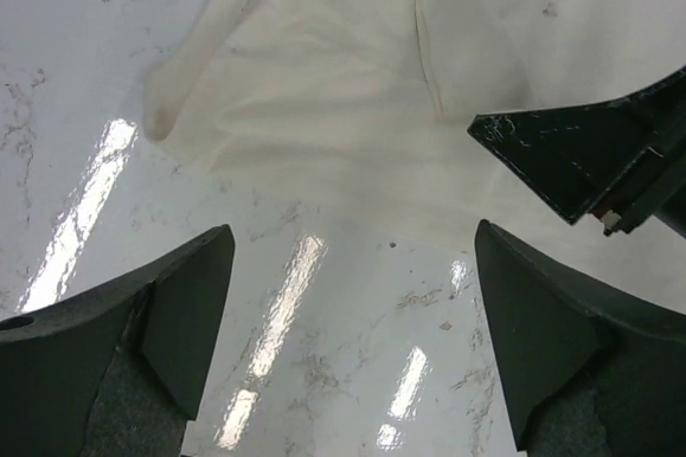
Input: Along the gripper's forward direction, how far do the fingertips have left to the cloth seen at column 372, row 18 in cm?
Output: Along where the gripper points, the separation between its tips and the cloth is 21.8 centimetres.
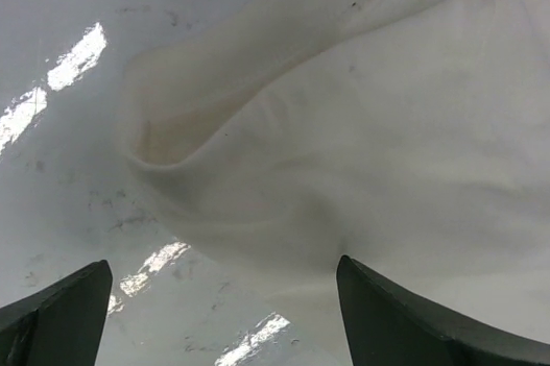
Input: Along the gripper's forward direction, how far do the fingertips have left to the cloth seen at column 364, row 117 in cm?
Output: Along where the gripper points, the separation between its tips and the cloth is 4.7 centimetres.
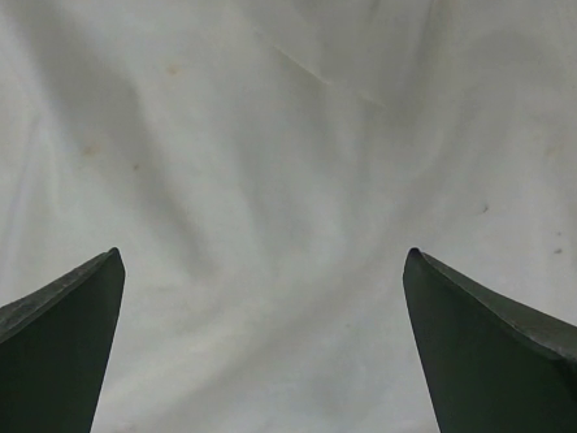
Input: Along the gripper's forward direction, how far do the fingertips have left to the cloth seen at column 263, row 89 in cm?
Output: Along where the gripper points, the separation between its tips and the cloth is 8.7 centimetres.
